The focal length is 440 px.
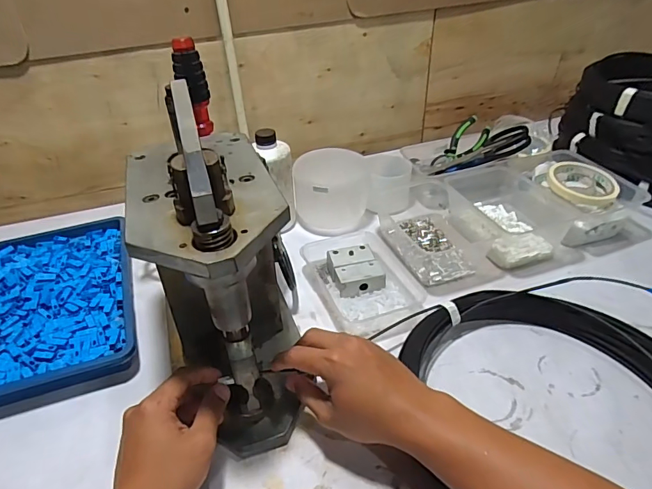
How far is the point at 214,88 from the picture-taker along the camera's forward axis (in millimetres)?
880

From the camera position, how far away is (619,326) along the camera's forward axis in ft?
1.59

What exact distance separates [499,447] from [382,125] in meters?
0.84

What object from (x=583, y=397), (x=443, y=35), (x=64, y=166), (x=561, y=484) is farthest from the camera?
(x=443, y=35)

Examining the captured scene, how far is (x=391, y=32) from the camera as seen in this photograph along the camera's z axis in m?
0.94

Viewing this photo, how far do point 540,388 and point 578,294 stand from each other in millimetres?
160

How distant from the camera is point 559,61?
1114 mm

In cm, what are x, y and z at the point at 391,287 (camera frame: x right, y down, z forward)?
(8.7, 5.9, 60.1)

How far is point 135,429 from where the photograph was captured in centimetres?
34.9

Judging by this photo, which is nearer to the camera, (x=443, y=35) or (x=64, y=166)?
(x=64, y=166)

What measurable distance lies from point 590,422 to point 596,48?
40.50 inches

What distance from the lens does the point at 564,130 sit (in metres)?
0.83

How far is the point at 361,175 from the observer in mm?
724

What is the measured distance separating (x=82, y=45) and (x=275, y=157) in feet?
1.39

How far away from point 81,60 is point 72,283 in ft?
1.40

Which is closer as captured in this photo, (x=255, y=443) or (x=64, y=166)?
(x=255, y=443)

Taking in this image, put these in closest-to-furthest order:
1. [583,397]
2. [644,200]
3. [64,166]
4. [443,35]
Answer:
[583,397] → [644,200] → [64,166] → [443,35]

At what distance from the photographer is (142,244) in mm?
327

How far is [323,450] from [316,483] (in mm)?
32

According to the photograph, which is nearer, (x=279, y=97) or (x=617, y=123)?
(x=617, y=123)

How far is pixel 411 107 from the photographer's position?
1061 millimetres

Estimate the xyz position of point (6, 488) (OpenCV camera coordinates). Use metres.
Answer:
(-0.303, 0.231, 0.396)

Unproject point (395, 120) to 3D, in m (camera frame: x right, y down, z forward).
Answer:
(0.165, -0.298, 1.063)
